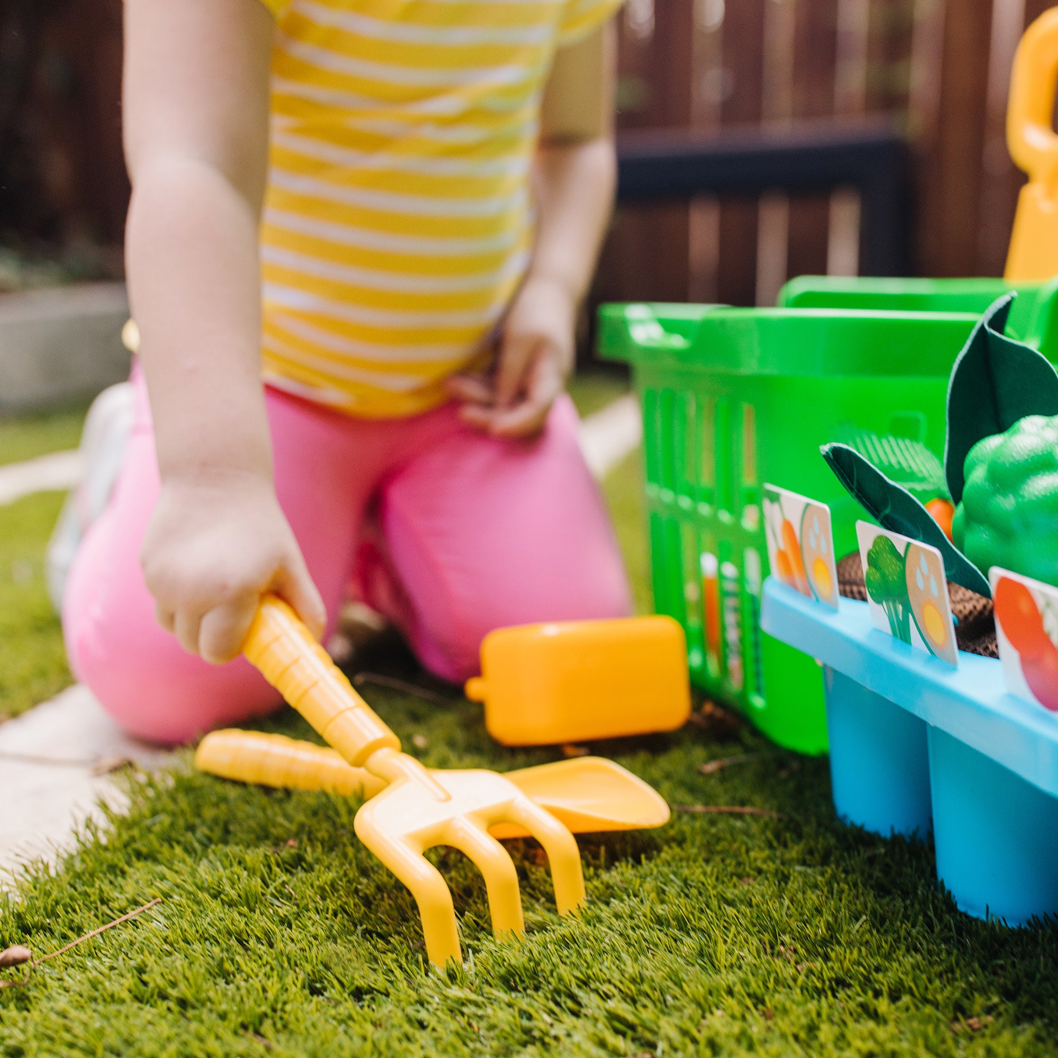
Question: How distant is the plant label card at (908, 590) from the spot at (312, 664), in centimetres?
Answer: ~20.9 centimetres

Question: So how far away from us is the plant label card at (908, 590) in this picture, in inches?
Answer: ~20.1 inches

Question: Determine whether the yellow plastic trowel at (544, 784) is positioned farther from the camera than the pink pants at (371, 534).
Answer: no

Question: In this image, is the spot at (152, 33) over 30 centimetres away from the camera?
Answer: yes

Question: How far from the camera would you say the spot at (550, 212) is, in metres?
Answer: ~0.887 metres

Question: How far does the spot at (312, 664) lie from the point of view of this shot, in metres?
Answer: ~0.568 metres

